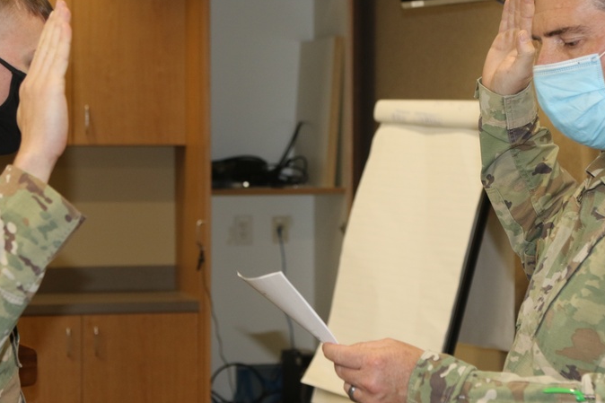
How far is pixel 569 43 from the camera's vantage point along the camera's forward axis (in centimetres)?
168

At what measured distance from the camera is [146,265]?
4.68 meters

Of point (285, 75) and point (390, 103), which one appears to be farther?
point (285, 75)

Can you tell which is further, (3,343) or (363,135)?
(363,135)

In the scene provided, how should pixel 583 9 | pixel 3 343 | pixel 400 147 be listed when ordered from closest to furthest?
pixel 3 343 → pixel 583 9 → pixel 400 147

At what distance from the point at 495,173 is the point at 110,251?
2.99 metres

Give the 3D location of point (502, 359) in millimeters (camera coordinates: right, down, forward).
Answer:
(597, 472, 3042)

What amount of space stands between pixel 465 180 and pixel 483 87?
90 centimetres

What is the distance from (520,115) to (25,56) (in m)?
0.90

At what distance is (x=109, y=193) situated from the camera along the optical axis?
4662 millimetres

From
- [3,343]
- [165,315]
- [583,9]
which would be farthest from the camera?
[165,315]

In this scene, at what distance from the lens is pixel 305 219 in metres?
4.66

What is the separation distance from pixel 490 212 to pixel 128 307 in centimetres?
183

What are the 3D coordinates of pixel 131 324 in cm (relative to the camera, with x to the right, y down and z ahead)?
(-70, 50, 418)

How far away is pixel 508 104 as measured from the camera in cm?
190

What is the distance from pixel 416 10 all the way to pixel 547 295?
89.5 inches

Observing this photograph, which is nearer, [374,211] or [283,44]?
[374,211]

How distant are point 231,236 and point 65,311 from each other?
2.80ft

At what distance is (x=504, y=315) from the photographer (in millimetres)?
2820

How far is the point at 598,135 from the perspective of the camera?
5.38 feet

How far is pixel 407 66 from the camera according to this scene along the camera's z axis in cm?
382

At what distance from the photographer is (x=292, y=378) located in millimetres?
4290

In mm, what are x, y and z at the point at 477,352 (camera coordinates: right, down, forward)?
(554, 478, 3228)
